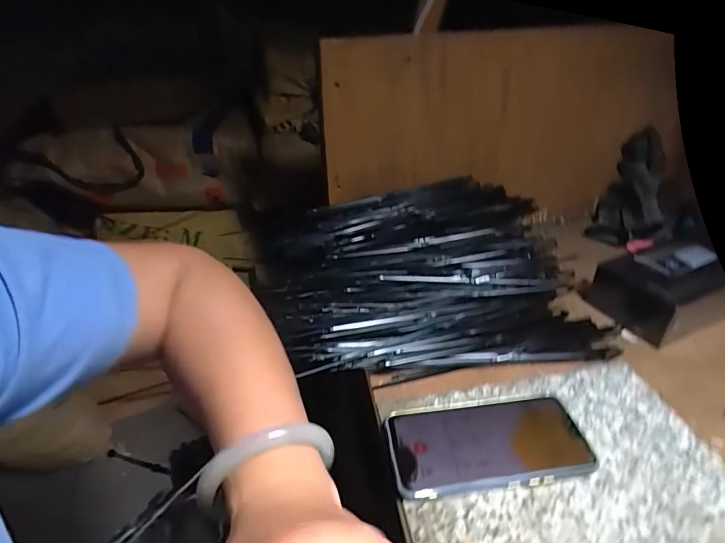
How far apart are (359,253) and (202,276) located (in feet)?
0.832

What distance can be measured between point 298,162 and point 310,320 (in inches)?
26.29

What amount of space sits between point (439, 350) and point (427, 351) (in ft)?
0.043

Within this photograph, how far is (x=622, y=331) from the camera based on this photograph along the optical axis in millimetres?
492

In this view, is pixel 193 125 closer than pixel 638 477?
No

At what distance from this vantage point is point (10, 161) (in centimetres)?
94.3

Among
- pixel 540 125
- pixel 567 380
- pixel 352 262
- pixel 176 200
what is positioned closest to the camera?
pixel 567 380

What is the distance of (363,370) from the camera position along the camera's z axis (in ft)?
1.412

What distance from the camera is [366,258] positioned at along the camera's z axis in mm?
528

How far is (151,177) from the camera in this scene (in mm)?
1074

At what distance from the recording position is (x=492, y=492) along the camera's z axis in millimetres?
318

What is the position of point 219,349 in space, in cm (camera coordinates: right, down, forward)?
(-9.9, 5.4, 29.5)

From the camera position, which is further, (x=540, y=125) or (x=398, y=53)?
(x=540, y=125)

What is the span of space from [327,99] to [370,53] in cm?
10.6

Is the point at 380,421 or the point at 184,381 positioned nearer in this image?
the point at 184,381

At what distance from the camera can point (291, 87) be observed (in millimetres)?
1024

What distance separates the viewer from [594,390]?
40.1 cm

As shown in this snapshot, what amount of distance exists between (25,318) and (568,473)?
359 mm

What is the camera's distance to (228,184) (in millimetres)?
1119

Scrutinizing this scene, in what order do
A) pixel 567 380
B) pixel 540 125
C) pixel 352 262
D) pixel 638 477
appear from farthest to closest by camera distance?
pixel 540 125, pixel 352 262, pixel 567 380, pixel 638 477

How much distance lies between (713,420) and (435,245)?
1.079 feet

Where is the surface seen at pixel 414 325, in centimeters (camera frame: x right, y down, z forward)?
(5.8, 6.0, 47.1)

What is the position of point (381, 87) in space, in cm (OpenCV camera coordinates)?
(2.7, -26.3, 60.4)
